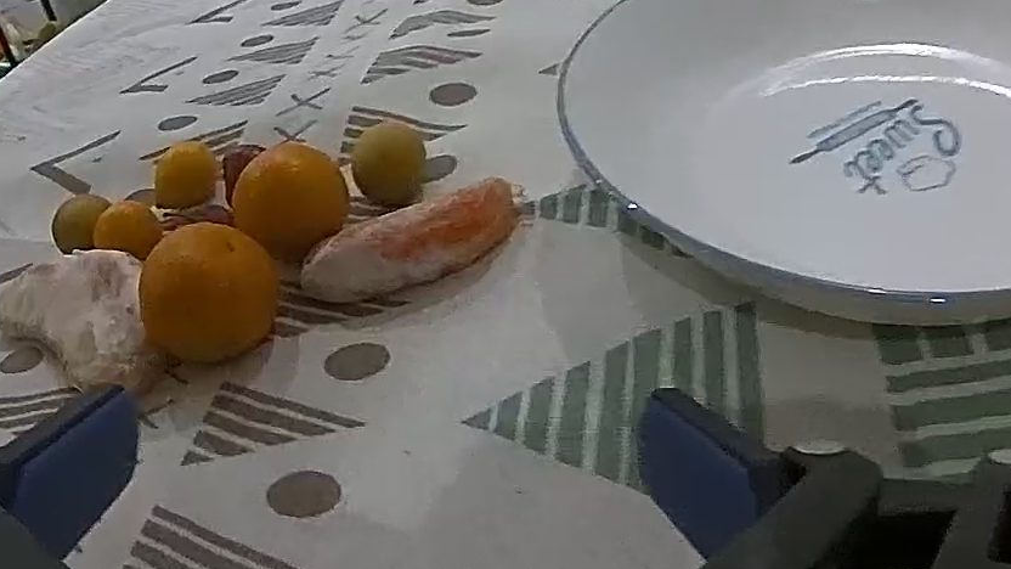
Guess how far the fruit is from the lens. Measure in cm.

The depth is 25.1 cm.

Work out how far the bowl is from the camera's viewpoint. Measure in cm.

The camera is 25.9 cm from the bowl.

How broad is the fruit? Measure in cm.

Around 4.2 cm across.

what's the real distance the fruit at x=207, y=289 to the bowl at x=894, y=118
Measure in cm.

Close to 22.0 cm.

